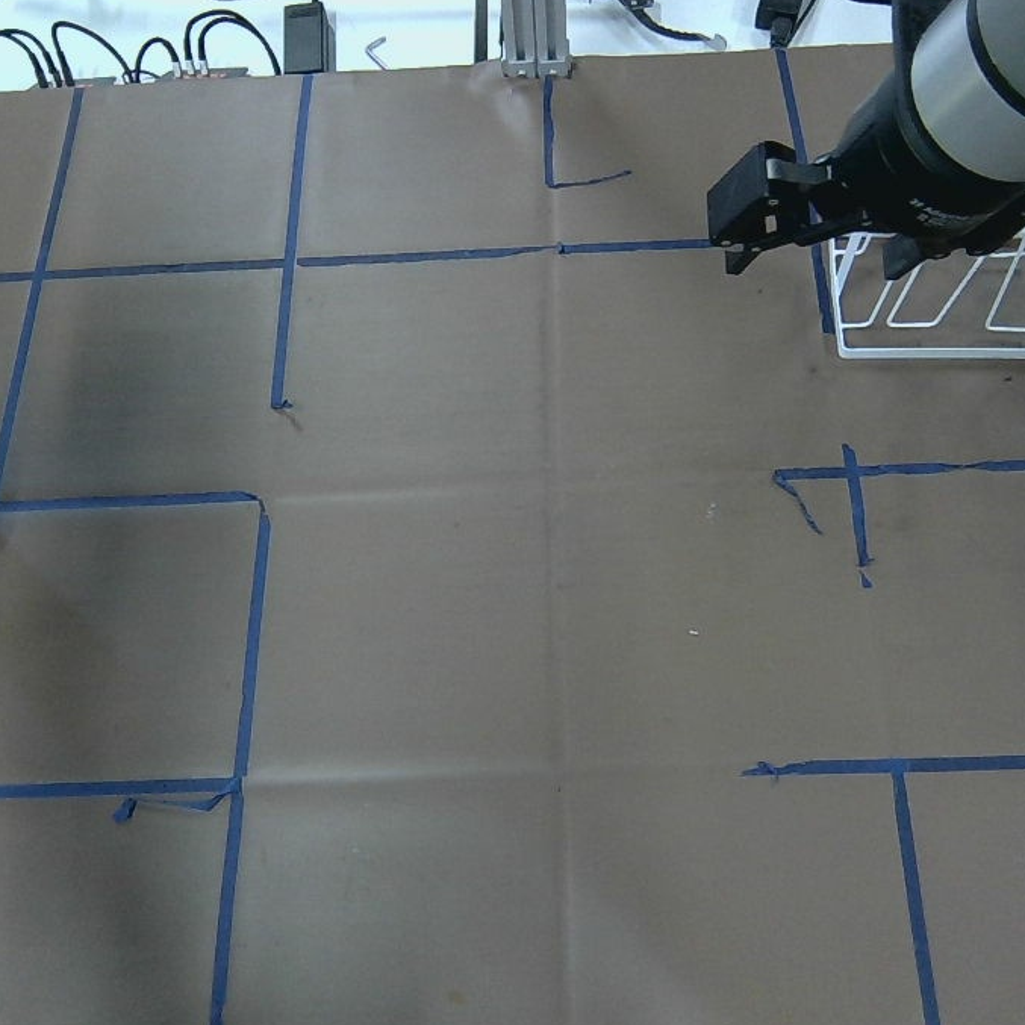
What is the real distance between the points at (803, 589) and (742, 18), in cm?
71.6
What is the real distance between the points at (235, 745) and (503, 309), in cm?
43.8
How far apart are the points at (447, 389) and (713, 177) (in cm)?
33.4
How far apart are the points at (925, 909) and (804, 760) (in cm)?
12.6
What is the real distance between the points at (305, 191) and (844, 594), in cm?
63.2
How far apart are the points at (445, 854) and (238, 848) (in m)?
0.152
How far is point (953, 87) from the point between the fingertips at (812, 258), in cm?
20.3
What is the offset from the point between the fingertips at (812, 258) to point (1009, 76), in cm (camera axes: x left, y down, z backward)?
-0.6, -0.9, 22.6
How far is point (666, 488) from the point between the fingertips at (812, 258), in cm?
32.0
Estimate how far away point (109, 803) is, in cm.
79.6
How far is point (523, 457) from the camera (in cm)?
89.7
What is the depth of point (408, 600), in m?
0.845
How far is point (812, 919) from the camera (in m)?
0.739
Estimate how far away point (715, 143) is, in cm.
102.7
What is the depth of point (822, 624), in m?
0.824
